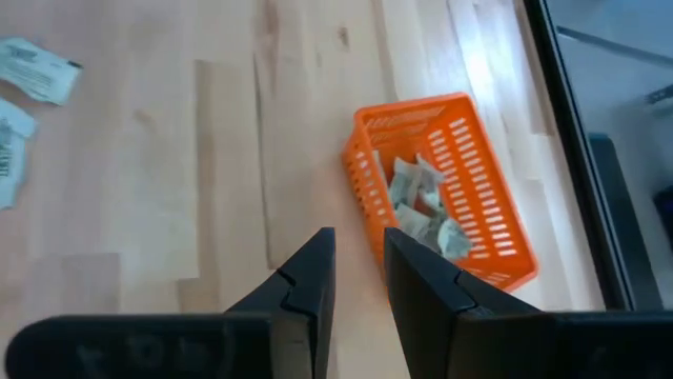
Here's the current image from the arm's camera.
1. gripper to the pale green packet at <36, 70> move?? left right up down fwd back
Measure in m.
The pale green packet at <36, 70> is 0.187 meters left, 0.050 meters up and 0.117 meters forward.
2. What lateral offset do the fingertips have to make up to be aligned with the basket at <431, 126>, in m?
My estimate is 0.075 meters right.
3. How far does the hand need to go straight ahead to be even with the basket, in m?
That'd be 0.206 meters.
